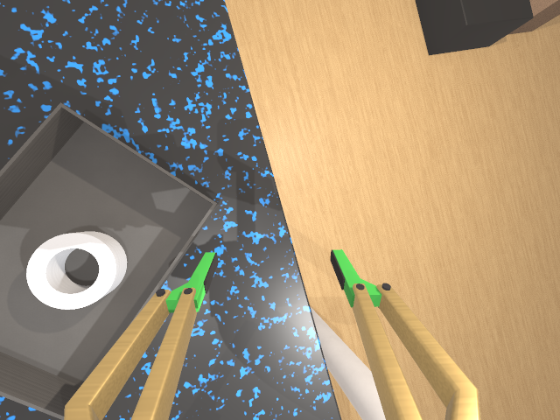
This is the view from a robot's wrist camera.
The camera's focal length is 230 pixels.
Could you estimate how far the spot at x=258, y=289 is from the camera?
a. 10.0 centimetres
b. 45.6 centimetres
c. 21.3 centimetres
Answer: c.
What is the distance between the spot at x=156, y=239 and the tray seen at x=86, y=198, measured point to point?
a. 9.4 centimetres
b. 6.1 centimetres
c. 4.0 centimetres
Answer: b.
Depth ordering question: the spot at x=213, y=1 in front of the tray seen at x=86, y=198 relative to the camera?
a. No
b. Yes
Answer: a.
